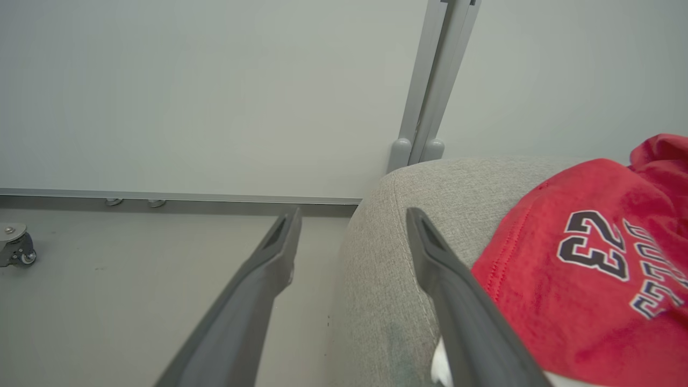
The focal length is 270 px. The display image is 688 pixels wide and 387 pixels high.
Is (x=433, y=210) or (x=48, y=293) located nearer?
(x=433, y=210)

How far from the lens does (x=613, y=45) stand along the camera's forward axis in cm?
43.0

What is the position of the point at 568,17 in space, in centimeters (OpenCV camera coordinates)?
(36.4, -32.1, 40.8)

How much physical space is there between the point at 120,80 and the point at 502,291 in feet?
2.032

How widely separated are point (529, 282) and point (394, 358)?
0.082m

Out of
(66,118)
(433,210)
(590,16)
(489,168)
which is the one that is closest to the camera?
(433,210)

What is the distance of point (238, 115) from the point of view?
48.9 centimetres

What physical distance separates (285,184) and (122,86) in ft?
1.079

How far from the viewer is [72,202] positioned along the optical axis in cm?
65.0

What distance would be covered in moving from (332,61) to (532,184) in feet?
1.197

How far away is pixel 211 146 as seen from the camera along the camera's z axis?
1.721 ft

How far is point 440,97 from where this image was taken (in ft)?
1.565

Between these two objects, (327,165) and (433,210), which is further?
(327,165)

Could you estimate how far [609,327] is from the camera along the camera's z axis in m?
0.110

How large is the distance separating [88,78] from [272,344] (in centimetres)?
54.7

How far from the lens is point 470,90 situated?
473 mm

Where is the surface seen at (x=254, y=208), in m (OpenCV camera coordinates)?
(-0.231, -0.016, 0.686)

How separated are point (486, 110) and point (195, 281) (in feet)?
2.105

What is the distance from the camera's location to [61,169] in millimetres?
536

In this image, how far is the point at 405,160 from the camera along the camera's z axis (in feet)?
1.766

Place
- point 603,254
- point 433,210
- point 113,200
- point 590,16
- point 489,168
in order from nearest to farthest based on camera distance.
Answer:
point 603,254 < point 433,210 < point 489,168 < point 590,16 < point 113,200

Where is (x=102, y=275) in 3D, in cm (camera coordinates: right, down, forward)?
(-47.3, 11.8, 50.5)

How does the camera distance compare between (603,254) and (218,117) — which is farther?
(218,117)
